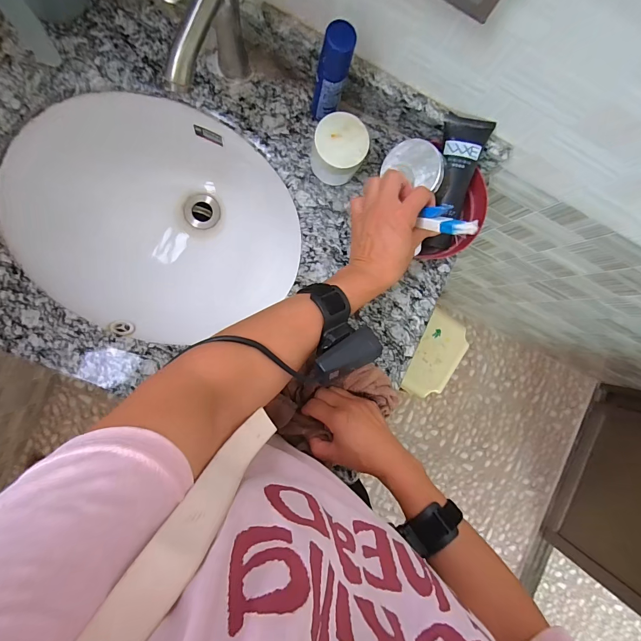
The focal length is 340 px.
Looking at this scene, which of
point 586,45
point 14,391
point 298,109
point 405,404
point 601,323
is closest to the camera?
point 586,45

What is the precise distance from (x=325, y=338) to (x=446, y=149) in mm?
287

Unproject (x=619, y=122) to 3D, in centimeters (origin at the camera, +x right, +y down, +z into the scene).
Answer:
(30.7, -20.2, 34.8)

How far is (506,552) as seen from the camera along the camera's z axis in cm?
144.4

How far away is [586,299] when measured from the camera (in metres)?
0.78

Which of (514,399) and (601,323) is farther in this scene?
(514,399)

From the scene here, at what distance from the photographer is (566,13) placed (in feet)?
0.91

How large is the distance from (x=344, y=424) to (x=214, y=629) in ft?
0.86

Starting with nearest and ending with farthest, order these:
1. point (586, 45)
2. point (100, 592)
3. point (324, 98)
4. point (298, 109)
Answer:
1. point (100, 592)
2. point (586, 45)
3. point (324, 98)
4. point (298, 109)

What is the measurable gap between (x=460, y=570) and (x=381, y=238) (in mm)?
342

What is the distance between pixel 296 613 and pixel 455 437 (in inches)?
55.47

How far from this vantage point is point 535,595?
149.1cm

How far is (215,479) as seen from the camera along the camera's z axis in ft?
0.71

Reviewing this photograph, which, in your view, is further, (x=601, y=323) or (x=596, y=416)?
(x=596, y=416)

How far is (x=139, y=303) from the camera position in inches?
22.91

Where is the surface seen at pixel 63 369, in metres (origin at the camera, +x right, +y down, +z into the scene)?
(-0.320, 0.062, 0.423)

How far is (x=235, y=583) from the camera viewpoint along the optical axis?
162 mm

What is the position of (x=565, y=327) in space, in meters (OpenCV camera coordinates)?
(0.735, 0.020, 1.020)

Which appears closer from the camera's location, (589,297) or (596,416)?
(589,297)

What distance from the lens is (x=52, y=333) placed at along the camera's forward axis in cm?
42.2

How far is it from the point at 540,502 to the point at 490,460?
1.063 ft

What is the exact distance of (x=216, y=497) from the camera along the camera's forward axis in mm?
203

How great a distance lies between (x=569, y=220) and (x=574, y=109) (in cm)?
21.7
